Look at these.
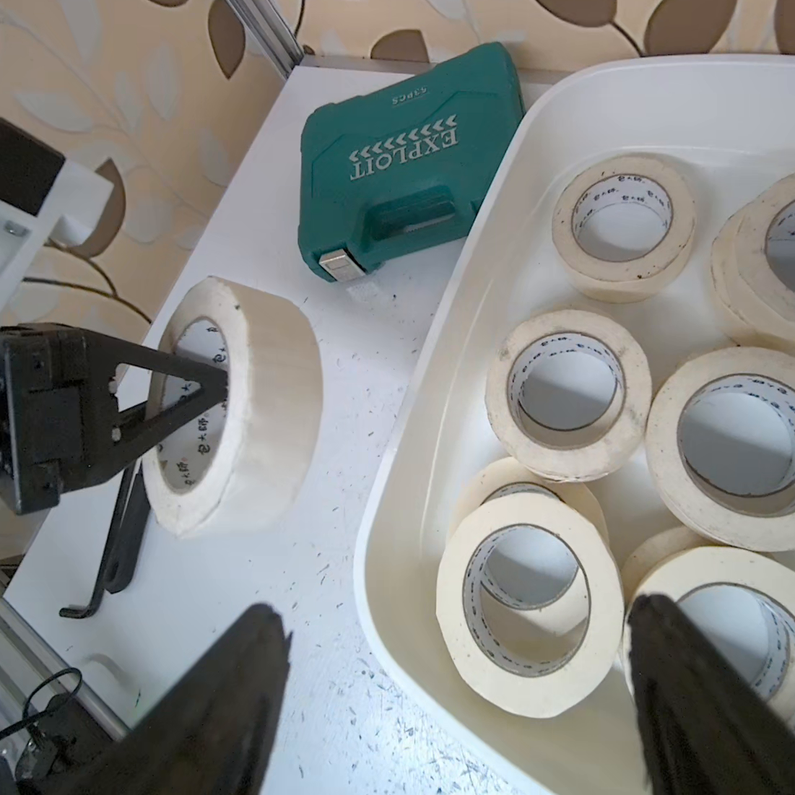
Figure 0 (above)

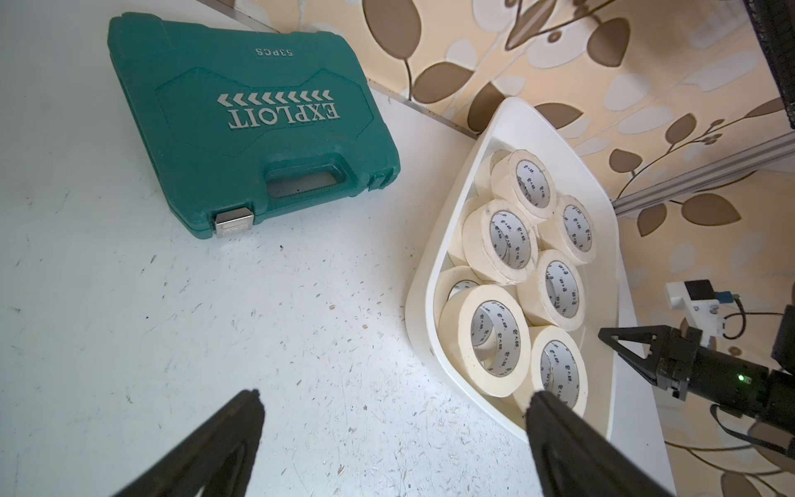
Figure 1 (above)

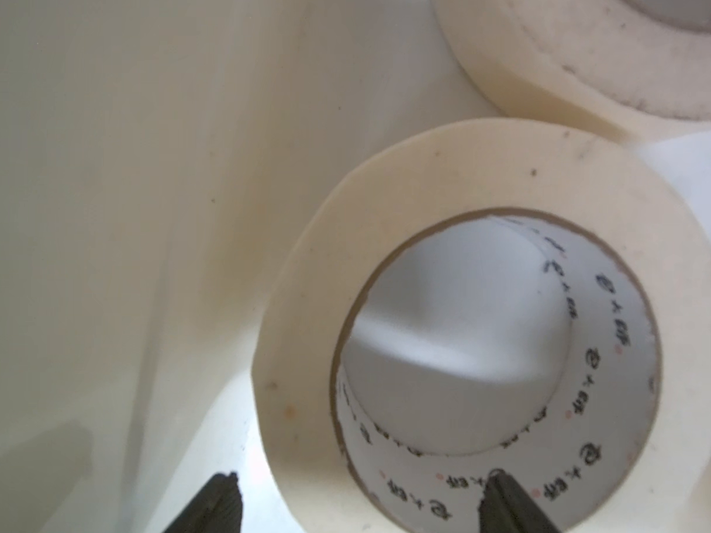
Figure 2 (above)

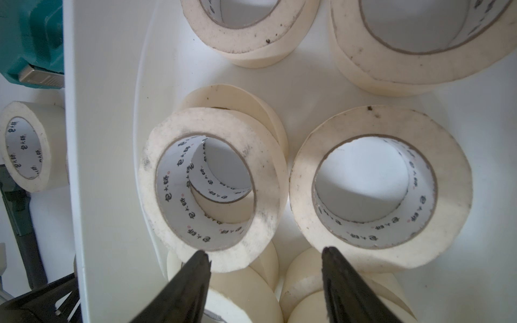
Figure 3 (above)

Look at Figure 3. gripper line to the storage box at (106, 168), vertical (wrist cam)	0.014 metres up
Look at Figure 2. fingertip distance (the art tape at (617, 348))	0.076 metres
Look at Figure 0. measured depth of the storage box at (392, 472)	0.346 metres
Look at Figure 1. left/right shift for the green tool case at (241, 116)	0.149 metres left
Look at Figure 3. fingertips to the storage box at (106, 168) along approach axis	0.068 metres
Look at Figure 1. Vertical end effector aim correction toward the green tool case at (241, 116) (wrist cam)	Up
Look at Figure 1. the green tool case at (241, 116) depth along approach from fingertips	0.229 metres
